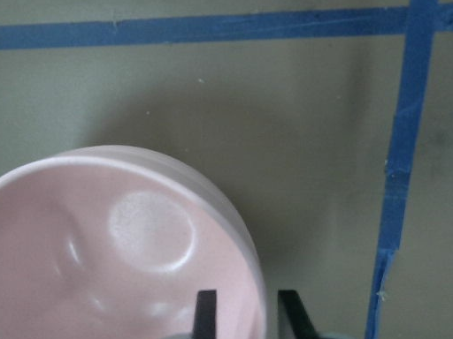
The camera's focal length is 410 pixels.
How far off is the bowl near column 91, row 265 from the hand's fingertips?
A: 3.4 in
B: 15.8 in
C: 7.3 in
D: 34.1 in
A: 3.4 in
